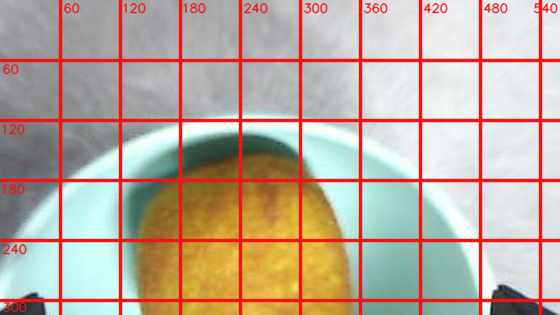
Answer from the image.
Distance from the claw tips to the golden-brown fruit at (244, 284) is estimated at 3 centimetres.
